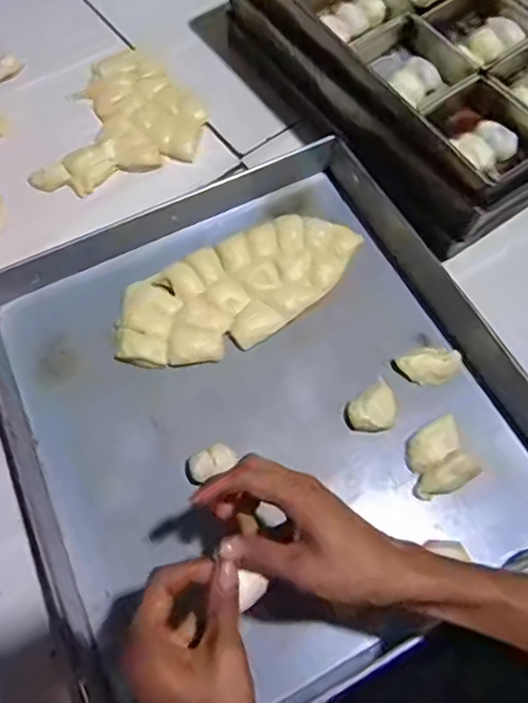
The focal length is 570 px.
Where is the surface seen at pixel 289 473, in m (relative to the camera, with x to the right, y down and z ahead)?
(0.017, 0.083, 0.420)

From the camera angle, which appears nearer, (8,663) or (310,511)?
(310,511)

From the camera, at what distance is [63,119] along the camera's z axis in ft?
2.615

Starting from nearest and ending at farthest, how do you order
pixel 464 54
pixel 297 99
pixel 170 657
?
pixel 170 657 < pixel 464 54 < pixel 297 99

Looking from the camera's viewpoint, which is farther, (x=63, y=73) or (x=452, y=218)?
(x=63, y=73)

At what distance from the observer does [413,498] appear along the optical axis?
57.7cm

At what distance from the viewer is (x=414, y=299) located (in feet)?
2.127

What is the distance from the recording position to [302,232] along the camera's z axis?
2.147ft

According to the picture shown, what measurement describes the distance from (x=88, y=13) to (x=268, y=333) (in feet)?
1.912

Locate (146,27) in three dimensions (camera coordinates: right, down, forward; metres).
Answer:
(-0.173, -0.480, 0.779)

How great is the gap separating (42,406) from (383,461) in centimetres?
34.4

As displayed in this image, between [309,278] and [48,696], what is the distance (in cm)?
44.7

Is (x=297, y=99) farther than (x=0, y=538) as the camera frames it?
Yes

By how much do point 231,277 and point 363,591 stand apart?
1.140 feet

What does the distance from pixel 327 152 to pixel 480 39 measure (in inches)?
8.72

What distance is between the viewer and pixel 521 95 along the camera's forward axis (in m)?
0.581

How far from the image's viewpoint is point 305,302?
627mm

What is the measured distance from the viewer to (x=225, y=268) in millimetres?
635

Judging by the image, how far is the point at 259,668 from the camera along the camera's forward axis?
1.667 feet

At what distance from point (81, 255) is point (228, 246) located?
0.167 metres

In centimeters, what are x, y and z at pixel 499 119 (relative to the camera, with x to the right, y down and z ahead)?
(25.4, -25.1, 60.4)

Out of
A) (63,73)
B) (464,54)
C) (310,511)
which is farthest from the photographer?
(63,73)

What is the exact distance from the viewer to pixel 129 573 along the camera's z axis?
0.541 m
